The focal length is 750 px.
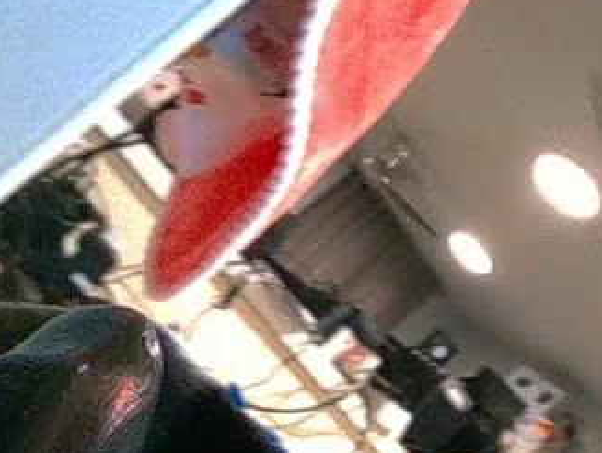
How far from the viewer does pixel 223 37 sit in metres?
0.40

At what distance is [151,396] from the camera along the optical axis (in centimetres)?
9.6

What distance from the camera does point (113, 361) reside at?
0.273ft

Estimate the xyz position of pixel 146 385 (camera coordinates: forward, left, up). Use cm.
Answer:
(9.3, 1.9, -2.0)

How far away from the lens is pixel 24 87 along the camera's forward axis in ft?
1.02

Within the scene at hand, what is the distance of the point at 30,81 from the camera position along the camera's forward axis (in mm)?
312

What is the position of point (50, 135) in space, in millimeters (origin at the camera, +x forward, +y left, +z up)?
(321, 105, 38)

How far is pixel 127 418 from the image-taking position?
0.09 m

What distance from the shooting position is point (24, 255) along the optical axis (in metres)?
0.65

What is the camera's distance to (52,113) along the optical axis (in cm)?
31.9

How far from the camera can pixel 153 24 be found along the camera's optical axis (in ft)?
1.08

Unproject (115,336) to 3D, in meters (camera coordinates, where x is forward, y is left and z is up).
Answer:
(0.087, 0.022, -0.013)
